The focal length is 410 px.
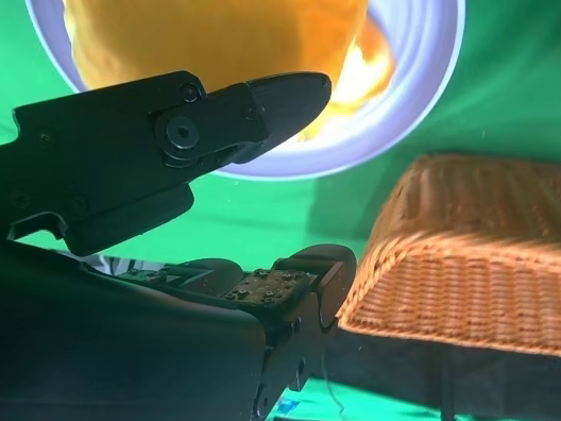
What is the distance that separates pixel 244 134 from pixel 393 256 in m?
0.161

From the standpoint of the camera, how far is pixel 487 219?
22.4 cm

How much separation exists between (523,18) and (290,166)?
5.59 inches

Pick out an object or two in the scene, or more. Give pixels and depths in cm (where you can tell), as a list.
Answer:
- plate (429, 70): 20.9 cm
- bread (219, 16)

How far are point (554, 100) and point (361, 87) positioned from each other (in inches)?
4.31

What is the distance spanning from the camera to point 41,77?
0.819 feet

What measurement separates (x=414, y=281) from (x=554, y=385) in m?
0.659

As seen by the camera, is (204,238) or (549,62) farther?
(204,238)

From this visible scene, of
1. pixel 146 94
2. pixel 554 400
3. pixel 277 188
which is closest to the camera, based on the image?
pixel 146 94

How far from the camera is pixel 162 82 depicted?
0.258 ft

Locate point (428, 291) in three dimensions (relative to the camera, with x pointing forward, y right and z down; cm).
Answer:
(37.1, 13.3, 7.3)

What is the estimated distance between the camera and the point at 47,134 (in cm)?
6.6

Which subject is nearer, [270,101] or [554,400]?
[270,101]

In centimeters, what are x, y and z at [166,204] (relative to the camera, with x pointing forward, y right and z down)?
(8.2, -2.3, -0.1)

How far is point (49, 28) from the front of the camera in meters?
0.194

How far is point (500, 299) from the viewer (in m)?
0.373

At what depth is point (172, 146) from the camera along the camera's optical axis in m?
0.078

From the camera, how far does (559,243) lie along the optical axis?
0.698 ft
